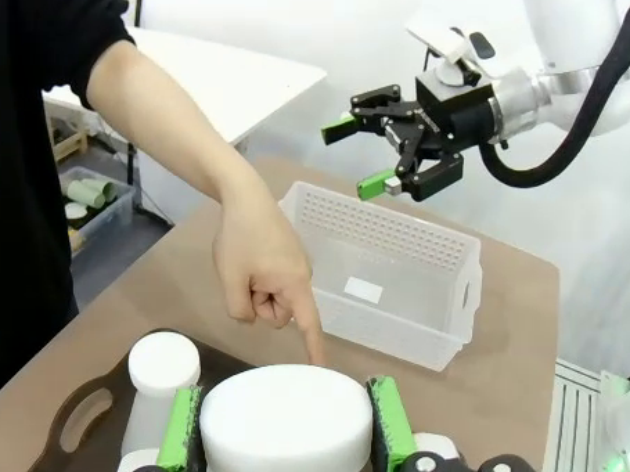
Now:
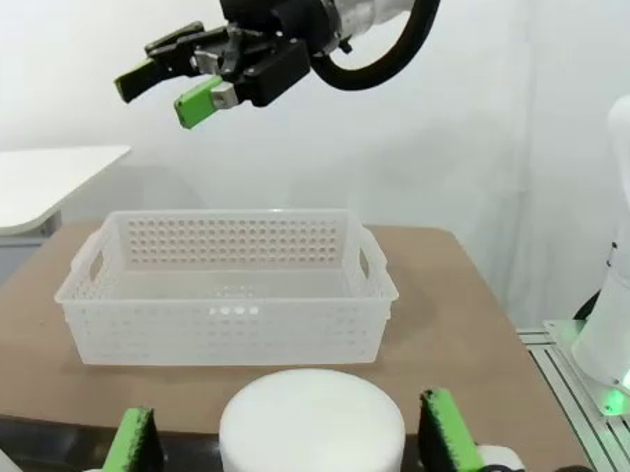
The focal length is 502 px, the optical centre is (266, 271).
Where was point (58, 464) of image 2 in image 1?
hidden
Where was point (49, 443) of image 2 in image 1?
hidden
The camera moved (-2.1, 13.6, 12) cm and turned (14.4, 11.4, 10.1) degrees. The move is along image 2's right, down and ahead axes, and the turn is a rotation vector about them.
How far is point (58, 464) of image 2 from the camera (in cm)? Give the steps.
Same point in image 1: hidden, so can't triangulate
Depth by eye ≈ 31.6 cm
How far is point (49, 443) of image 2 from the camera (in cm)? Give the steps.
Same point in image 1: hidden, so can't triangulate
Depth by eye ≈ 31.7 cm
